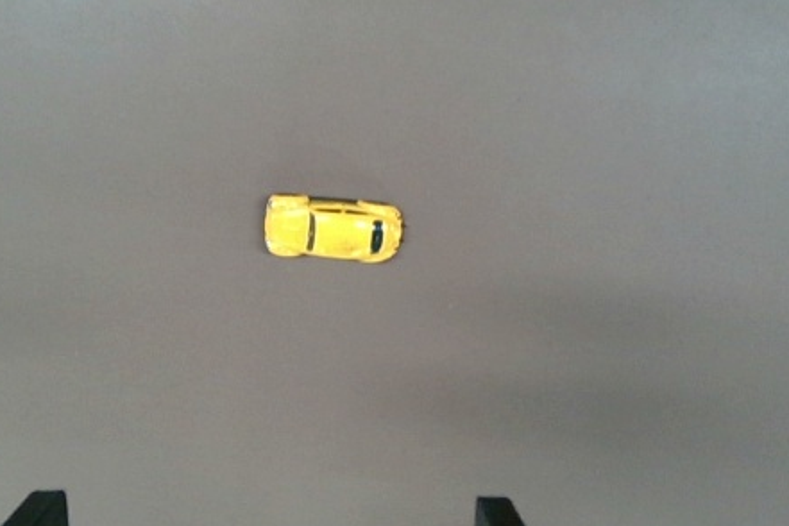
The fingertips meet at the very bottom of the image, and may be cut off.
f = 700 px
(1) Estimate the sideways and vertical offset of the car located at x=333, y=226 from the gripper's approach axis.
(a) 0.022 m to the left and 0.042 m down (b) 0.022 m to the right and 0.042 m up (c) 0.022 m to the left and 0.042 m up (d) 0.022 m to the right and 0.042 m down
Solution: b
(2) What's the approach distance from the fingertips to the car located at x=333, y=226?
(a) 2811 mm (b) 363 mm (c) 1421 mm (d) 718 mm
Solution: b
